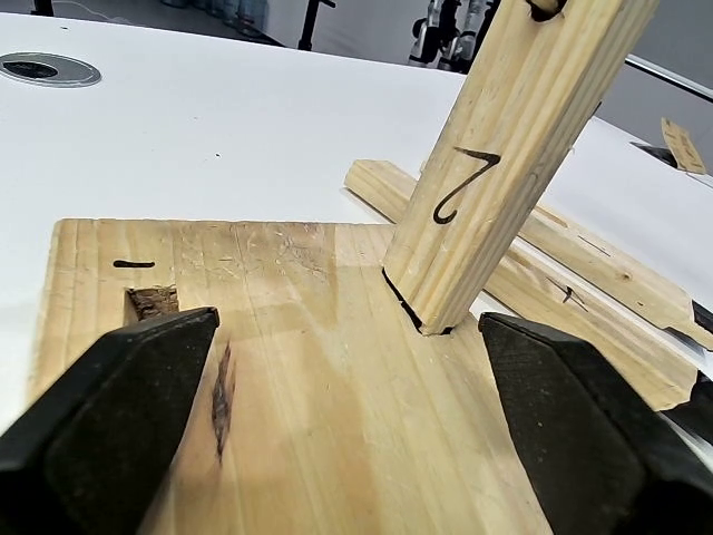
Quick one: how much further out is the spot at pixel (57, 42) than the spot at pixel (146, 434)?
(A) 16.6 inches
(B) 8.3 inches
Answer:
(B)
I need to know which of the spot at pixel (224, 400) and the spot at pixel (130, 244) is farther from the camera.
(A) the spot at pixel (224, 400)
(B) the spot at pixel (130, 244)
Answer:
(B)
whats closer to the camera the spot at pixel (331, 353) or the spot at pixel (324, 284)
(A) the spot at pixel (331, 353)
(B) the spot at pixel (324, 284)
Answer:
(A)
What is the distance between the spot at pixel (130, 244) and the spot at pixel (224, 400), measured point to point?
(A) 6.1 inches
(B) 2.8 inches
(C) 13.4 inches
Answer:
(B)
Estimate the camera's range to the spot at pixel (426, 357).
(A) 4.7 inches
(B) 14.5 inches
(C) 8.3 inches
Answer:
(A)
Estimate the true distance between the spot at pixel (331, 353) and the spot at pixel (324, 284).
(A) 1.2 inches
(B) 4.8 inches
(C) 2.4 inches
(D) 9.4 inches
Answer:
(A)
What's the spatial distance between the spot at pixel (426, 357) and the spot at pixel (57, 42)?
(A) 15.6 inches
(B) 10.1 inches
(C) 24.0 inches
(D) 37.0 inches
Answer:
(A)
